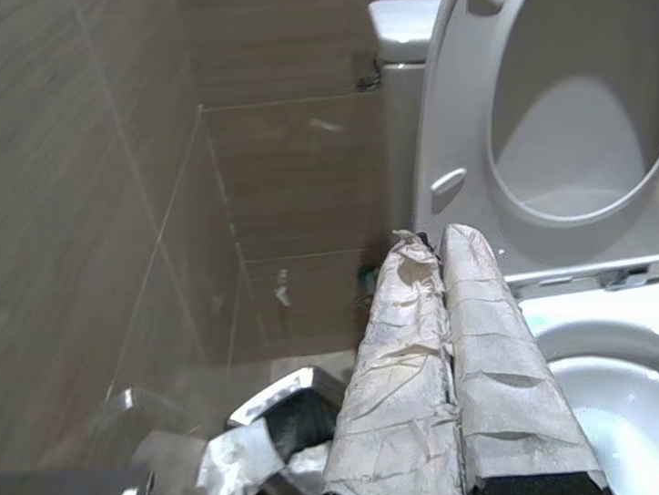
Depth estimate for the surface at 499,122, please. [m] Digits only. 0.651
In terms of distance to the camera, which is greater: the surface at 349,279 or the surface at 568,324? surface at 349,279
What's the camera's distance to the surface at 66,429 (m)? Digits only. 0.423
